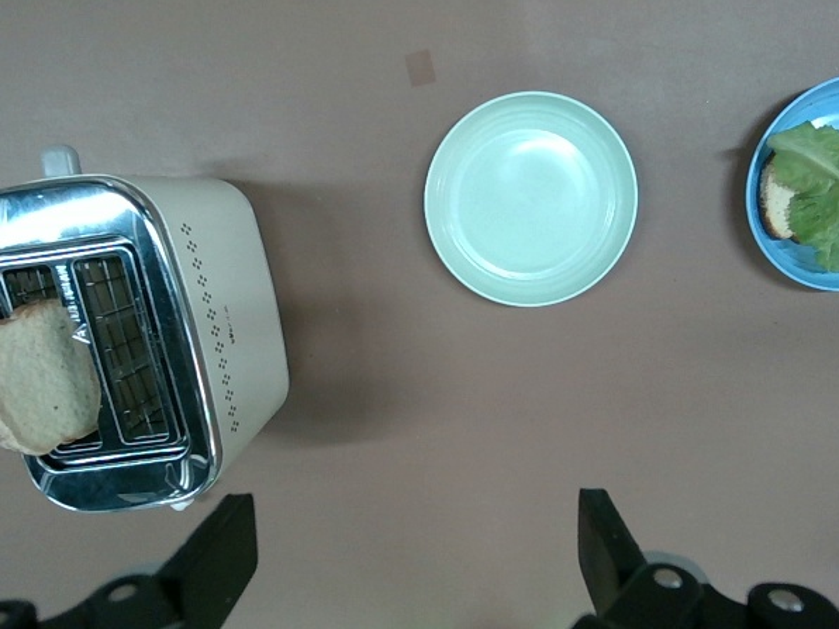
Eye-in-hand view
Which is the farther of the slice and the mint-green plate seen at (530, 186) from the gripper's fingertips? mint-green plate
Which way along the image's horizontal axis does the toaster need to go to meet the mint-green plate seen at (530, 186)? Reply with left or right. right
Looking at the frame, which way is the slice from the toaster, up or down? down
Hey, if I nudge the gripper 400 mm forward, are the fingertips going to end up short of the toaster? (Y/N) N
